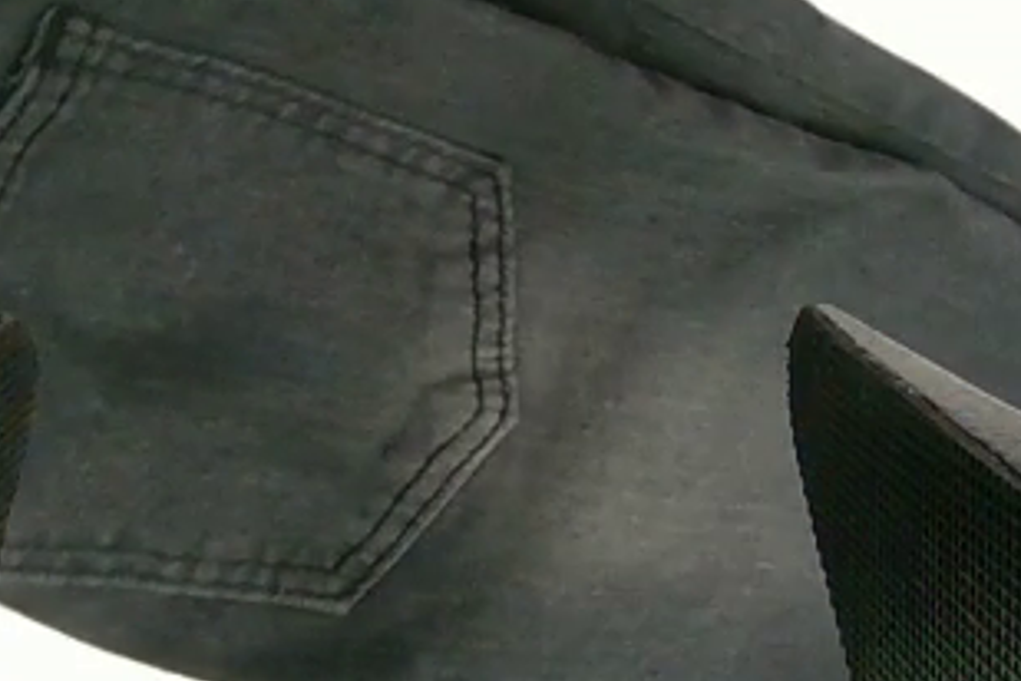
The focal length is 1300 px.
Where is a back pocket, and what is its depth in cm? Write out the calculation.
Pixel: (232, 322)
Edge pixels: (133, 583), (293, 82)
Apparent size = sqrt((293 - 133)**2 + (583 - 82)**2) = 526 px
True size ~ 11.1 cm
Distance = focal length * true size / apparent size = 1300 * 11.1 / 526 = 27.4 cm
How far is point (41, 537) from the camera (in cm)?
26.4
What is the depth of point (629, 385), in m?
0.313
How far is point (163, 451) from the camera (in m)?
0.272
